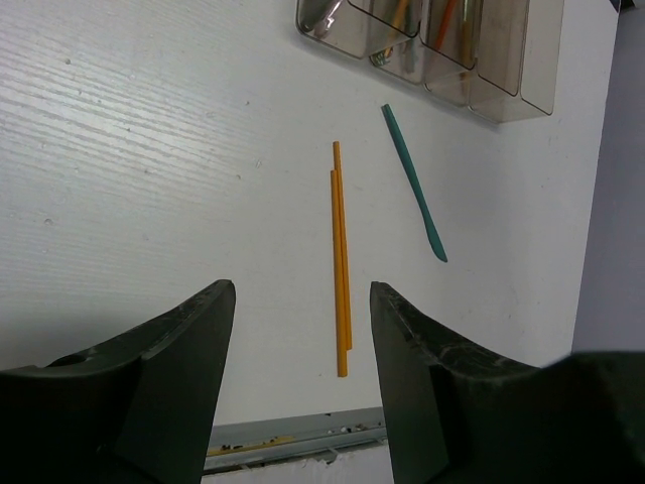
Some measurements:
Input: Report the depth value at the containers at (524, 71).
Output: From the lens, the containers at (524, 71) is about 43.9 cm away.
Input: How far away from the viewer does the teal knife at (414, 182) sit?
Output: The teal knife at (414, 182) appears at a camera distance of 40.4 cm.
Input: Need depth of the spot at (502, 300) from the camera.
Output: In camera coordinates, the spot at (502, 300) has a depth of 53.0 cm.
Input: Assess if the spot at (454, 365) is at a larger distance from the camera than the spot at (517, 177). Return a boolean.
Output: false
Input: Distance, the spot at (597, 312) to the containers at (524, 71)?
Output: The actual distance between the spot at (597, 312) and the containers at (524, 71) is close to 51.3 cm.
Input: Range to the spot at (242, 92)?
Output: The distance from the camera to the spot at (242, 92) is 29.1 cm.
